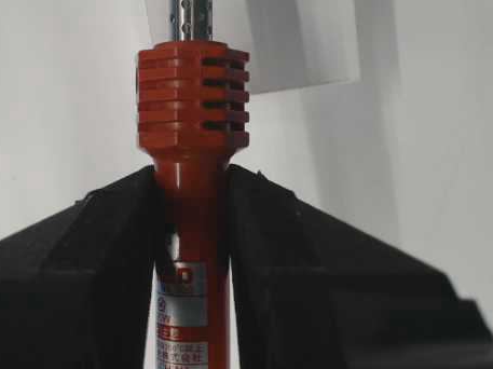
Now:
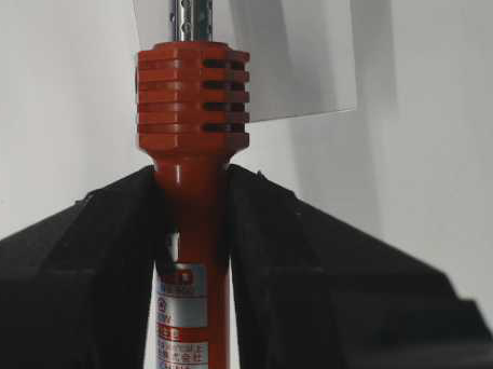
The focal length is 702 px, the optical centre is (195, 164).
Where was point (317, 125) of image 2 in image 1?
[324, 102]
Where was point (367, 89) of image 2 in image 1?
[372, 65]
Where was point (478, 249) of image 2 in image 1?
[484, 223]
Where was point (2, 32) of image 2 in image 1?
[15, 15]
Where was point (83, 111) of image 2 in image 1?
[94, 91]
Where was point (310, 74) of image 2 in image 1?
[315, 48]
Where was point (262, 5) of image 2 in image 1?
out of view
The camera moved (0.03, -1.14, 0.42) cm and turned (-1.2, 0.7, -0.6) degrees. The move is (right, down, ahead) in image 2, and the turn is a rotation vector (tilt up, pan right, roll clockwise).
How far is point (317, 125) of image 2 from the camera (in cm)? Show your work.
Match in image 1: (324, 102)
Lens distortion: small
Corrected for the turn = (324, 102) rotated by (1.2, -0.7, 0.6) degrees = (316, 89)
Parallax in y = 89 - 125 = -36 px
Pixels from centre = 89 - 164 = -75 px
Depth = (focal length · move down - pixels from centre · move ahead) / parallax = (702 · (-1.14) - (-75) · 0.42) / (-36) = (-800.28 - (-31.5)) / (-36) = -768.78 / (-36) = 21.4 cm
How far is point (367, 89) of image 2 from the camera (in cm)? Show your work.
Match in image 1: (372, 65)
Lens distortion: small
Corrected for the turn = (372, 65) rotated by (1.2, -0.7, 0.6) degrees = (365, 52)
Parallax in y = 52 - 89 = -37 px
Pixels from centre = 52 - 164 = -112 px
Depth = (focal length · move down - pixels from centre · move ahead) / parallax = (702 · (-1.14) - (-112) · 0.42) / (-37) = (-800.28 - (-47.04)) / (-37) = -753.24 / (-37) = 20.4 cm
